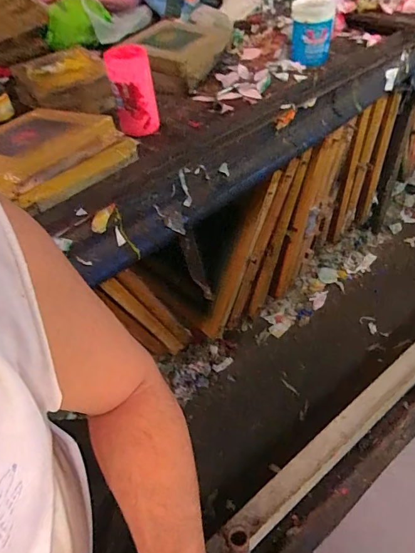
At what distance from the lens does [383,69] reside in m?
1.32

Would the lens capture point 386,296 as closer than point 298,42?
No

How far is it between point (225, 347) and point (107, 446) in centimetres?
128.1

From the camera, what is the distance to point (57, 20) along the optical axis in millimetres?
1435

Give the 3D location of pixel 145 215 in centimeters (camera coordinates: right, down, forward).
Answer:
(-14.8, -14.1, 102.3)

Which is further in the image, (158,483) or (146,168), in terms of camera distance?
(146,168)

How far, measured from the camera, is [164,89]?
47.41 inches

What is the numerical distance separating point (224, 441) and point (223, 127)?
103.1 centimetres

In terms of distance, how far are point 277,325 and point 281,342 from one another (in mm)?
77

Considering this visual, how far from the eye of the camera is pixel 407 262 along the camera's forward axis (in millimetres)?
1911

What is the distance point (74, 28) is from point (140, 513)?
1.52 meters

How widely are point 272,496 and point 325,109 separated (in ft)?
3.56

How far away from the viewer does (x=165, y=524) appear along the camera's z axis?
0.35 m

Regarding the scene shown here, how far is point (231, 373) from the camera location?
1606 millimetres

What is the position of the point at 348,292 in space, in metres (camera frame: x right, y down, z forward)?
(0.635, 0.081, 1.805)

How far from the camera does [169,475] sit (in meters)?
0.37

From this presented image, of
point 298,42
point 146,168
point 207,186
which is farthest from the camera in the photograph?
point 298,42

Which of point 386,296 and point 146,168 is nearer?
point 146,168

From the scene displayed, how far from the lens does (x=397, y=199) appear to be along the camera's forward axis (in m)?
2.11

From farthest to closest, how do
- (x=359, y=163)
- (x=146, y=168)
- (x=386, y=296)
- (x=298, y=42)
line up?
(x=386, y=296), (x=359, y=163), (x=298, y=42), (x=146, y=168)

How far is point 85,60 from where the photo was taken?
1247 millimetres

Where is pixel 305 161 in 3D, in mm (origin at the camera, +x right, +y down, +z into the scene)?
(304, -345, 1295)

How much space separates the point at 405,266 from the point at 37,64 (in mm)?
1640
